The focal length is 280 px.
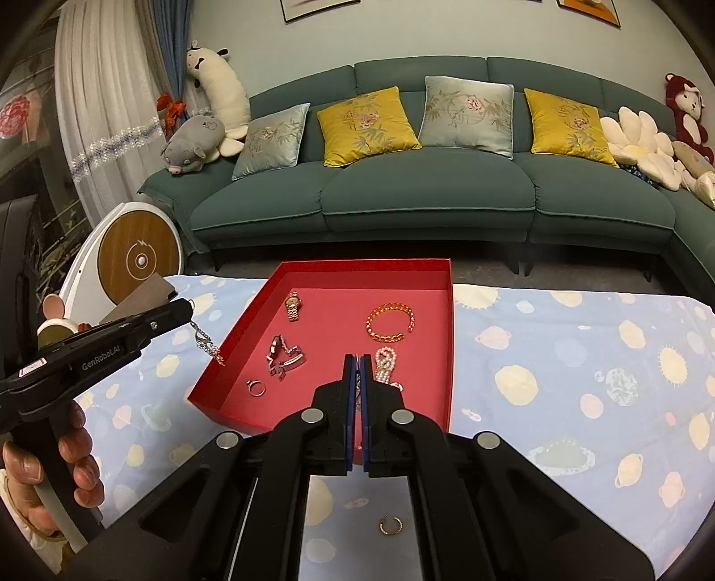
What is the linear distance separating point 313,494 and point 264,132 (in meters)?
1.47

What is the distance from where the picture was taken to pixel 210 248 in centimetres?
122.8

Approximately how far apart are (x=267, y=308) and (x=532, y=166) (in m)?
0.95

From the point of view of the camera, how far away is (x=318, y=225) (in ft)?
3.12

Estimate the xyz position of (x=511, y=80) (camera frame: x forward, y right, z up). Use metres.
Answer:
(0.898, 0.758, 1.035)

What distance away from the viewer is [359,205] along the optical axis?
2.799ft

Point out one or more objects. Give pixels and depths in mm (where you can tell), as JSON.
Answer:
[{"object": "thin chain", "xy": [207, 344]}, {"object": "silver watch", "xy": [284, 356], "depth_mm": 313}, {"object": "gold watch", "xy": [293, 305], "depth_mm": 366}, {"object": "round white fan", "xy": [133, 254], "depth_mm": 881}, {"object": "small gold ring", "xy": [391, 524]}, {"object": "pearl bracelet", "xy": [385, 363]}]

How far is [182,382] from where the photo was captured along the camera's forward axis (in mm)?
301

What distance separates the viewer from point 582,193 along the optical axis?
61.1 cm

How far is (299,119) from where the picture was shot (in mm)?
1174

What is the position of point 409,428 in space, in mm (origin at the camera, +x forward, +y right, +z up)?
(72, 15, -41)

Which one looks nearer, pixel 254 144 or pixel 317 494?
pixel 317 494

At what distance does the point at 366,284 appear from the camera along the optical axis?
38.0 cm

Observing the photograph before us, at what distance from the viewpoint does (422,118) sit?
1056 mm

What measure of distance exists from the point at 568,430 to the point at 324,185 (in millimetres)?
955

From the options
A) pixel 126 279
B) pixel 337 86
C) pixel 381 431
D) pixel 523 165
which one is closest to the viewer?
pixel 381 431

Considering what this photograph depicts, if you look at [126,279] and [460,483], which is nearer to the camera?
[460,483]

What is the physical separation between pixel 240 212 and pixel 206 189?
0.41 metres
